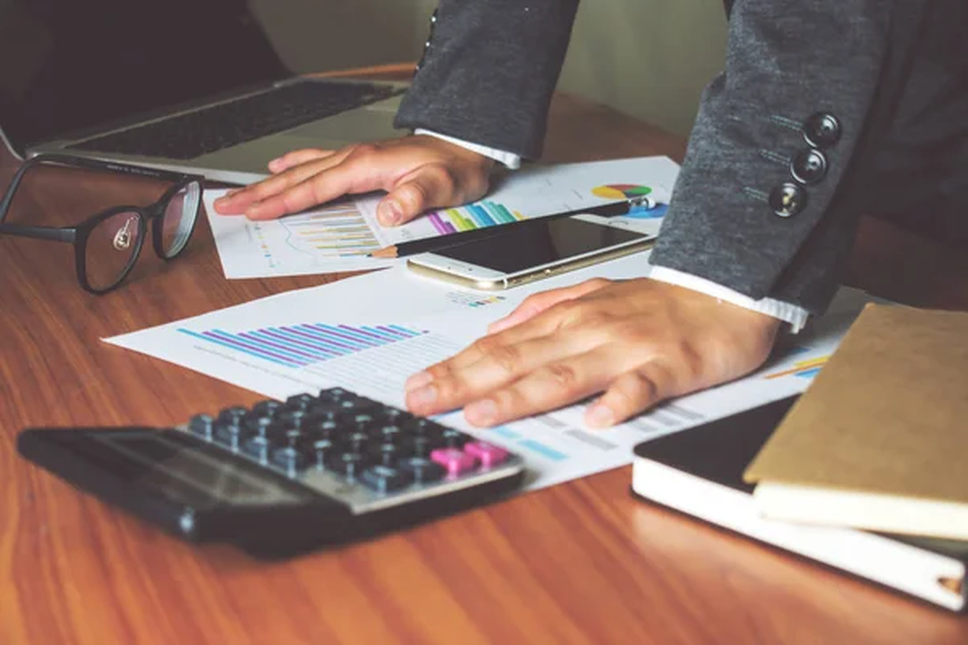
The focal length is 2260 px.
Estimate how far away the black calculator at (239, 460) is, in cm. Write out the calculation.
Opposite edges: (17, 438), (520, 473)
Physical span across the line of sight ≈ 18.8 cm
Apparent span = √((520 - 17)² + (473 - 438)²) = 504 px
Depth = focal length · physical span / apparent span = 2260 · 18.8 / 504 = 84.3 cm
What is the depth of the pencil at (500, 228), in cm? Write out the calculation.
Opposite edges: (369, 255), (656, 200)
Physical span across the line of sight ≈ 15.2 cm
Apparent span = √((656 - 369)² + (255 - 200)²) = 292 px
Depth = focal length · physical span / apparent span = 2260 · 15.2 / 292 = 117.6 cm
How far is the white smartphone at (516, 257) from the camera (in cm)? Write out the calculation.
Opposite edges: (407, 264), (655, 233)
Physical span across the line of sight ≈ 12.7 cm
Apparent span = √((655 - 407)² + (264 - 233)²) = 250 px
Depth = focal length · physical span / apparent span = 2260 · 12.7 / 250 = 114.8 cm
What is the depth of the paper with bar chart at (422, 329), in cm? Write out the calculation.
Opposite edges: (124, 348), (868, 295)
Physical span across the line of sight ≈ 33.2 cm
Apparent span = √((868 - 124)² + (348 - 295)²) = 746 px
Depth = focal length · physical span / apparent span = 2260 · 33.2 / 746 = 100.6 cm
